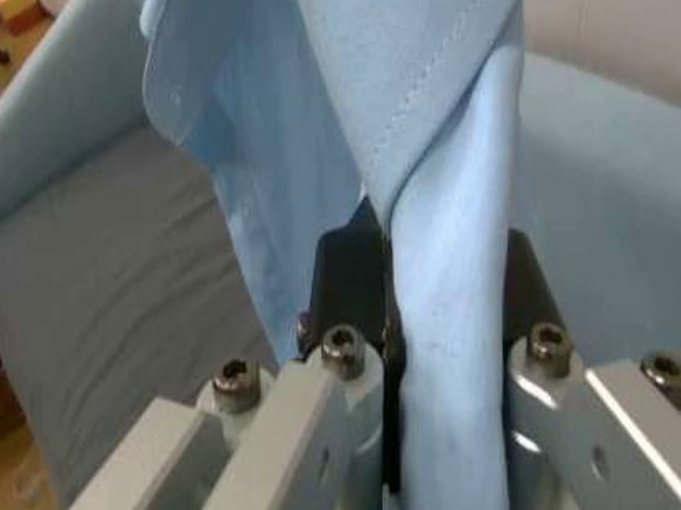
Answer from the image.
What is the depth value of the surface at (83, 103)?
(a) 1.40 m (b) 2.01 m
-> (a)
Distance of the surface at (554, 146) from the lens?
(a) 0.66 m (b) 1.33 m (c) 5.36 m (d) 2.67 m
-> (a)
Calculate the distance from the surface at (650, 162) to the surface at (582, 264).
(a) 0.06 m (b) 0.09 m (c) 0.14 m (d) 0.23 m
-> (c)
